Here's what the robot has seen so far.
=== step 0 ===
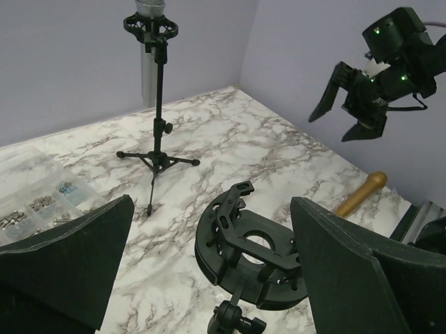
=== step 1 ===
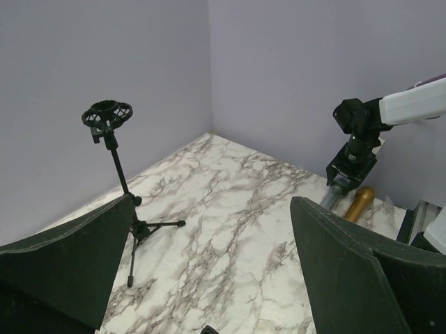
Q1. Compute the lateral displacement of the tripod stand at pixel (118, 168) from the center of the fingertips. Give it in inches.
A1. left by 7.6 inches

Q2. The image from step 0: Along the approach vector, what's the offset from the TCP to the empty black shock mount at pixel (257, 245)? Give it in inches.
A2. about 0.2 inches

